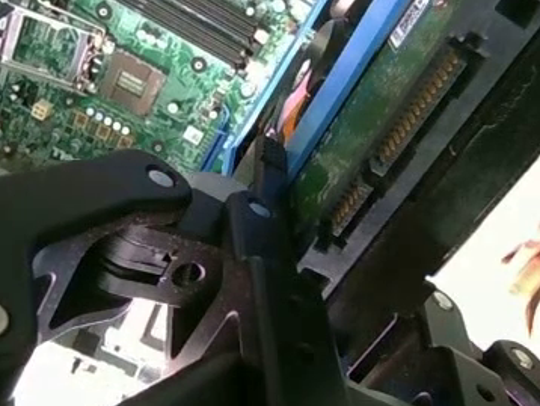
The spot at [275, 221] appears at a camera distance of 12.2 centimetres.
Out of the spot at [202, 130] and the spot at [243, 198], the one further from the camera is the spot at [202, 130].
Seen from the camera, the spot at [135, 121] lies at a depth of 46.1 centimetres.
